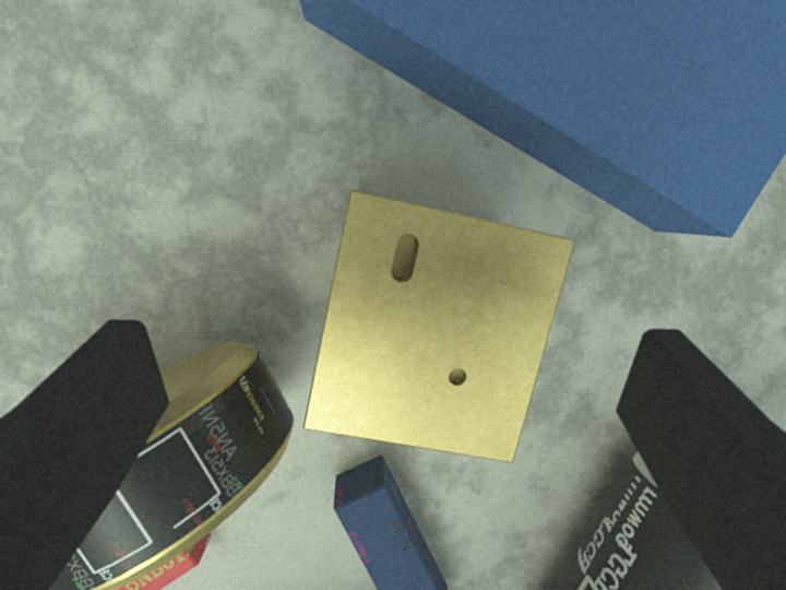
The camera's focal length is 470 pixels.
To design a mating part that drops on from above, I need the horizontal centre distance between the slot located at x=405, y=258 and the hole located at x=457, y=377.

4cm

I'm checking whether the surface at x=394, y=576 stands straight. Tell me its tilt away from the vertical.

90 degrees

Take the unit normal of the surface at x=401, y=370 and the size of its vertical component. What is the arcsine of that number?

90 degrees

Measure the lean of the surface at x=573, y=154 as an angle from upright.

0 degrees

